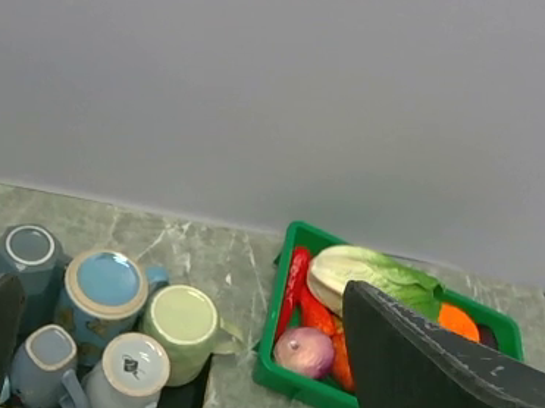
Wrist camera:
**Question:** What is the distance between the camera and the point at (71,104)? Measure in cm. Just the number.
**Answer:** 64.4

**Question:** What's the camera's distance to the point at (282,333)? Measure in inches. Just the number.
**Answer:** 28.0

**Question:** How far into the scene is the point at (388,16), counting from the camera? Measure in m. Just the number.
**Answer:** 0.614

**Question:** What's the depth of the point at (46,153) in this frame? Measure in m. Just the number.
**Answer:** 0.697

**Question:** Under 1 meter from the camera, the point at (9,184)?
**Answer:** yep

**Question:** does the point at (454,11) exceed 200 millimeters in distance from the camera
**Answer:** yep

